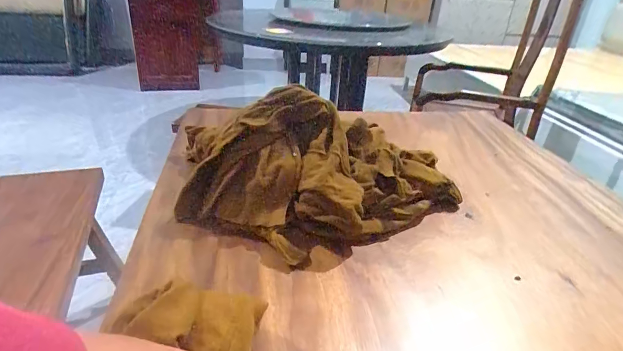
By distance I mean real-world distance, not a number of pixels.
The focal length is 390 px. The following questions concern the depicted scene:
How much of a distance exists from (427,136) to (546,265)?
0.466 meters

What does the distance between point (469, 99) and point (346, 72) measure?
67.2 cm

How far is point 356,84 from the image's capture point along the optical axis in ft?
6.669

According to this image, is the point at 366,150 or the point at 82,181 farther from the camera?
the point at 82,181

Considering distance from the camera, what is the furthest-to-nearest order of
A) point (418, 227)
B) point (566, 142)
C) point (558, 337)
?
point (566, 142) > point (418, 227) > point (558, 337)

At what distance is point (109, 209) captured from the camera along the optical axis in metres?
1.806

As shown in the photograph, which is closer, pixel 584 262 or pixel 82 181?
pixel 584 262

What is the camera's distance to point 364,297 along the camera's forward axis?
0.442m

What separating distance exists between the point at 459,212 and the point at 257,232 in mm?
304

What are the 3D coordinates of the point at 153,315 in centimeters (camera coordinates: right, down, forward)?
(-13.3, 11.8, 32.7)

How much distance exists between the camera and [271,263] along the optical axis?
0.483 m

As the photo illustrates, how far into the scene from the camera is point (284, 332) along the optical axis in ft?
1.292

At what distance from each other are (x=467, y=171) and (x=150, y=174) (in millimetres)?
1550

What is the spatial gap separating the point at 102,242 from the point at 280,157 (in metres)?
0.819

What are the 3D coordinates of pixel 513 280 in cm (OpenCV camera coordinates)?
(24.9, 12.9, 47.8)

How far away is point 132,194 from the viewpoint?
70.56 inches

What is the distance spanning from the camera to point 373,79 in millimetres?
2786

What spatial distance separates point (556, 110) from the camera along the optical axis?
5.458 feet

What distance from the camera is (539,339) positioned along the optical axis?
40.4cm

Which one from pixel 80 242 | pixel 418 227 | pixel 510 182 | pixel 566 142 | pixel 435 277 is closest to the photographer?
pixel 435 277

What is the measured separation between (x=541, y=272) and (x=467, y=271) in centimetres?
9.8

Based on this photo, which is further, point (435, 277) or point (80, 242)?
point (80, 242)

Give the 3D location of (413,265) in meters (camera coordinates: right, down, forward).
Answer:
(0.130, 0.114, 0.492)
